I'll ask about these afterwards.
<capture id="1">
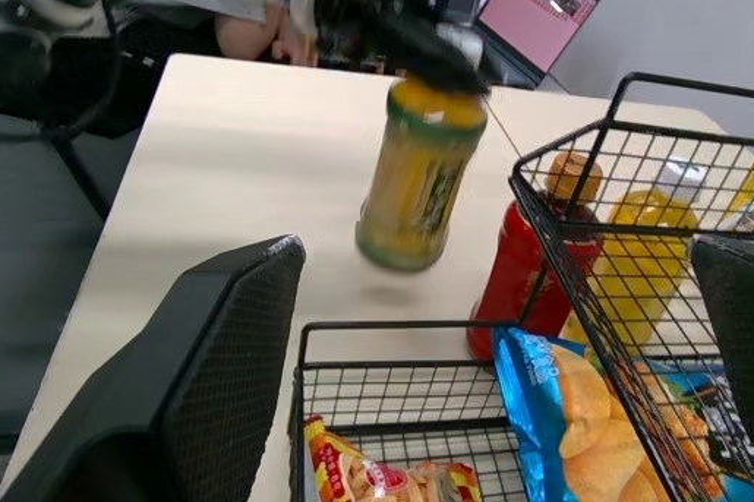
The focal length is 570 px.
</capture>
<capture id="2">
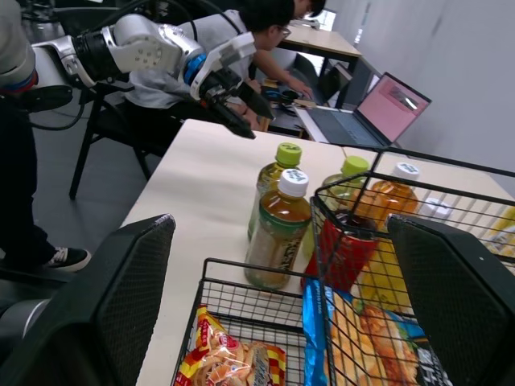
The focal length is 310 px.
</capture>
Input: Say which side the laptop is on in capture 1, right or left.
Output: Right.
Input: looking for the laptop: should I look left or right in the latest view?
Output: Right.
